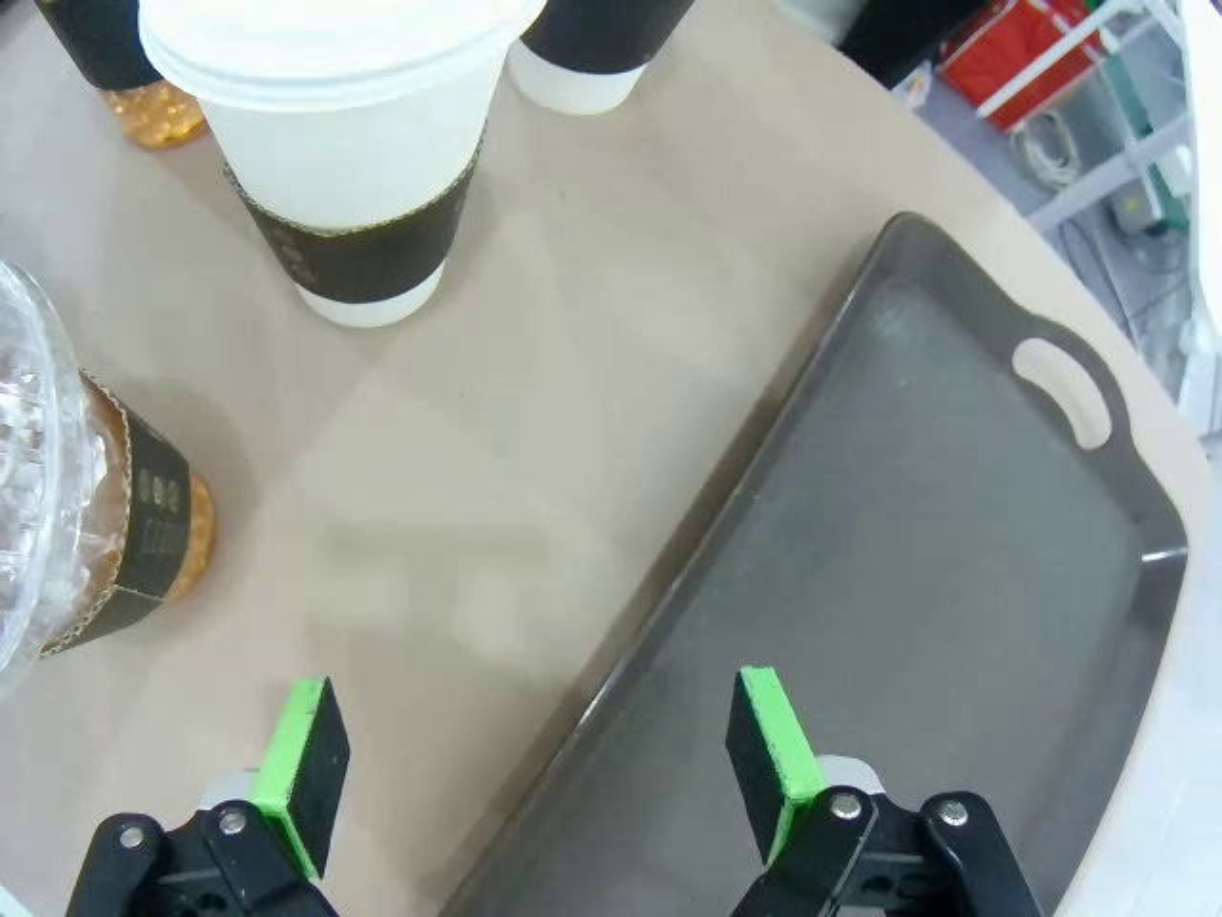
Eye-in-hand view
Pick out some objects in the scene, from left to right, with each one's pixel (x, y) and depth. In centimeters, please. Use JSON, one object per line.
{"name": "clear plastic iced cup", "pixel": [104, 522], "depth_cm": 11.7}
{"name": "white paper cup", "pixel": [350, 132], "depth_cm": 11.7}
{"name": "white paper cup", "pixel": [577, 56], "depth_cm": 24.2}
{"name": "gray serving tray", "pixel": [944, 589], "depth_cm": 29.1}
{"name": "red box", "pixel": [1007, 35], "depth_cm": 151.7}
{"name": "coiled white cable", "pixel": [1058, 169], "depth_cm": 183.1}

